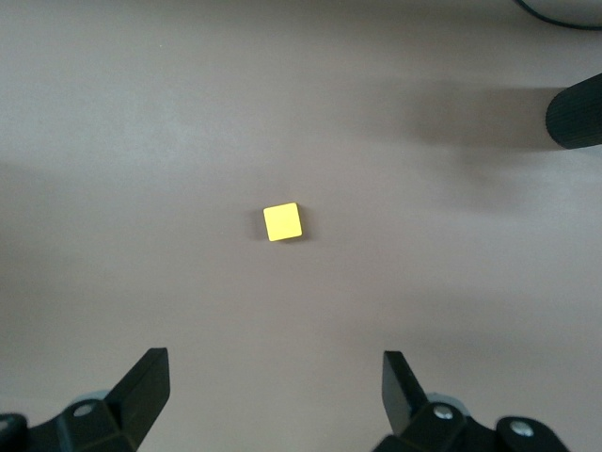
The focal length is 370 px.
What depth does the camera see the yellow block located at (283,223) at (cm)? 54.5 centimeters
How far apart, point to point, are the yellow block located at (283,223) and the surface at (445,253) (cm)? 26.8 centimeters
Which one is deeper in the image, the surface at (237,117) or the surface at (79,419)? the surface at (237,117)
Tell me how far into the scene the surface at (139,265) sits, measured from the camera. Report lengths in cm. 60.3 centimeters
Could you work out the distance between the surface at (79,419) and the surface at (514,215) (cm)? 63.0 centimeters
